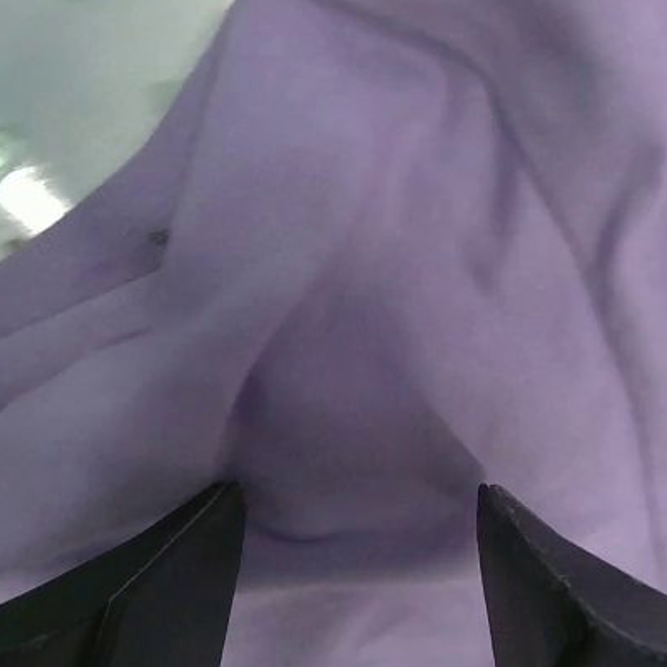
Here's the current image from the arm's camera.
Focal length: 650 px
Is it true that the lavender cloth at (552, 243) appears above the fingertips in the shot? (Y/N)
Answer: Y.
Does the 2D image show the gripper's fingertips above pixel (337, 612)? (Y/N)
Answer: Y.
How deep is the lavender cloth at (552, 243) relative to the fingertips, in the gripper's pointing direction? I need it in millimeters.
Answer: About 34 millimeters.
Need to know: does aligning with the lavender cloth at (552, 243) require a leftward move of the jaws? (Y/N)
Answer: N.
